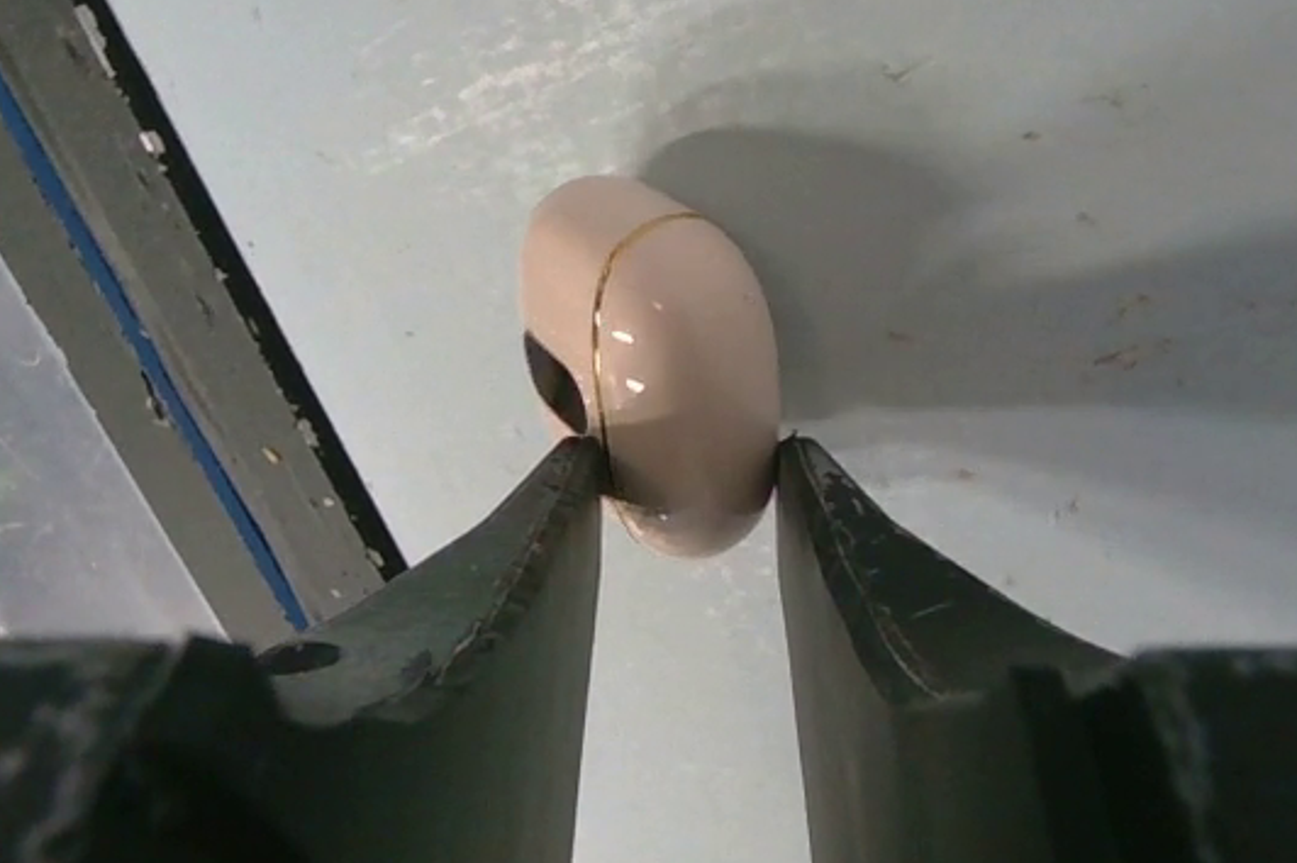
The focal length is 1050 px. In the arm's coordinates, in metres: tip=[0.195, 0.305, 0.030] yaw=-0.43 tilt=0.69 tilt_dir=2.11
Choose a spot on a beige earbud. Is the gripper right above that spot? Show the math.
Beige earbud: pixel (652, 344)
Going straight down, the gripper lands at: (690, 456)
Offset right in the picture ≈ 0.003 m
Offset up in the picture ≈ 0.025 m
Picture right, in the arm's axes = (cos(yaw), sin(yaw)) = (cos(-0.43), sin(-0.43)) = (0.909, -0.417)
Picture up, in the arm's axes = (-sin(yaw), cos(yaw)) = (0.417, 0.909)
Move = offset right · picture right + offset up · picture up = 0.003 · (0.909, -0.417) + 0.025 · (0.417, 0.909) = (0.013, 0.021) m
Target = tip + move = (0.195, 0.305) + (0.013, 0.021) = (0.208, 0.326) m
Distance to move = √(0.013² + 0.021²) = 0.025 m
Lined up (within 0.02 m)? 0.025 ≥ 0.02, so no
